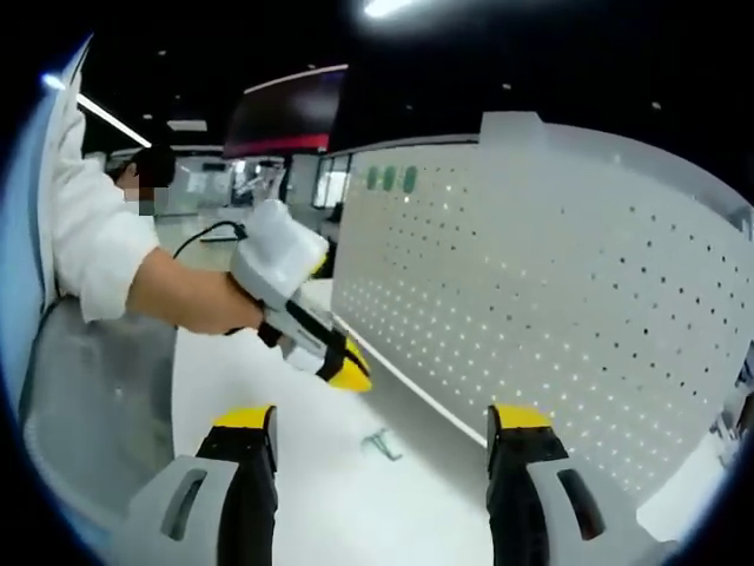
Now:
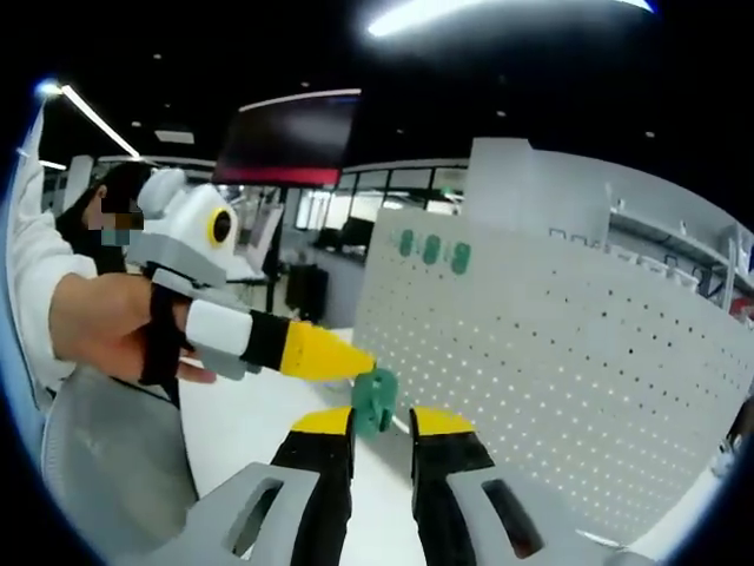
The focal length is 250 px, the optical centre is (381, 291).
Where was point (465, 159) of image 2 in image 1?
[476, 134]
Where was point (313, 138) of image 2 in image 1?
[309, 110]
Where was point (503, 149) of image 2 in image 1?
[513, 122]
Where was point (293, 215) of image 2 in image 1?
[311, 194]
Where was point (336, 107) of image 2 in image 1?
[327, 82]
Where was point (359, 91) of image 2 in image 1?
[347, 66]
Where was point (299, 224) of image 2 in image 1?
[317, 203]
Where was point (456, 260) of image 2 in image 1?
[408, 182]
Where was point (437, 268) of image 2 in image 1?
[395, 193]
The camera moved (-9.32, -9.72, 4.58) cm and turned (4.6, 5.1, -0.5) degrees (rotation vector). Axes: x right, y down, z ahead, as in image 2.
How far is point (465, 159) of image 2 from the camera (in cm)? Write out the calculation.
Same point in image 1: (476, 134)
Lens distortion: too large to triangulate
Depth by eye ≈ 321.9 cm
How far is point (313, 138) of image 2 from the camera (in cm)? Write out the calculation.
Same point in image 1: (309, 110)
Lens distortion: too large to triangulate
Depth by eye ≈ 63.4 cm
